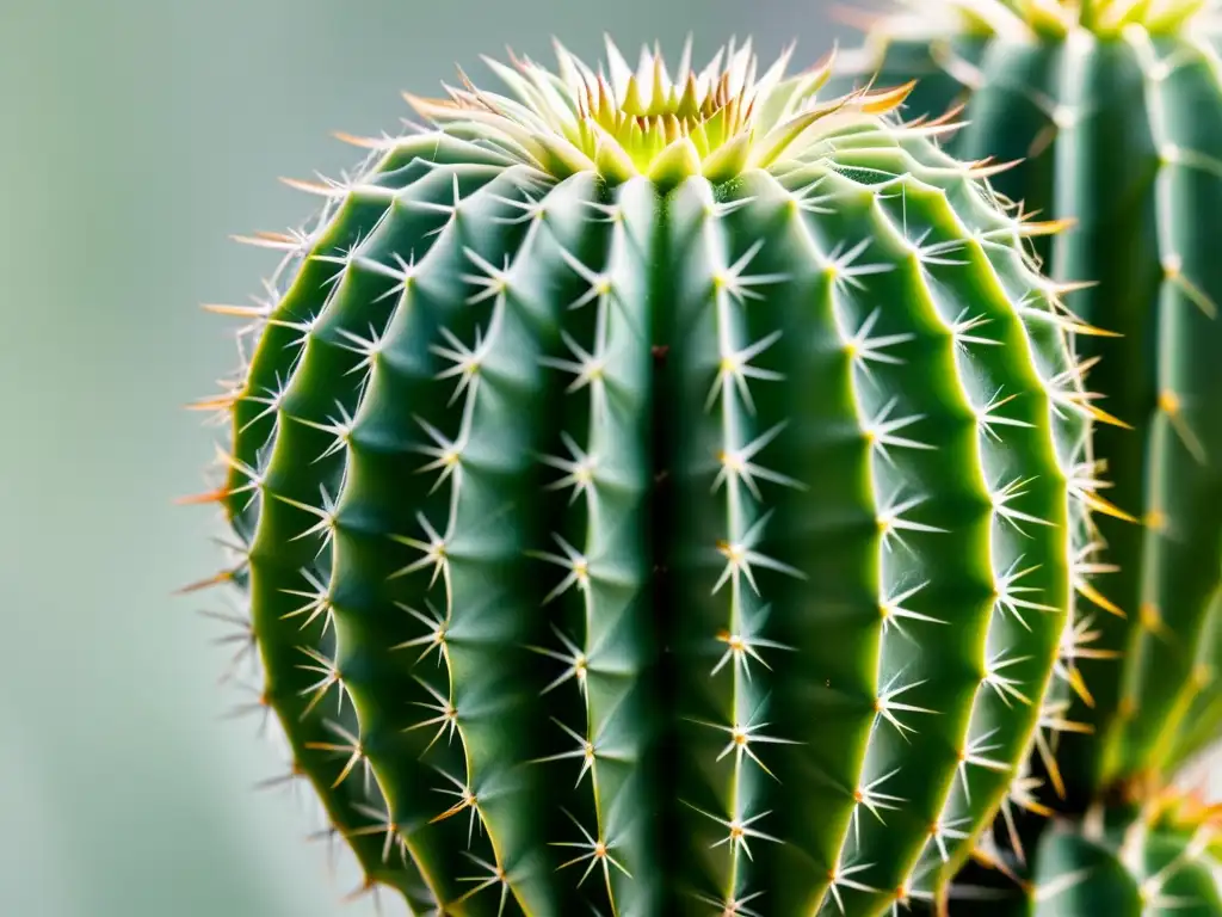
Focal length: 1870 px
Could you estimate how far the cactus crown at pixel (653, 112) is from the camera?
21.6cm

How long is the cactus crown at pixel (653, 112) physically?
5.5cm

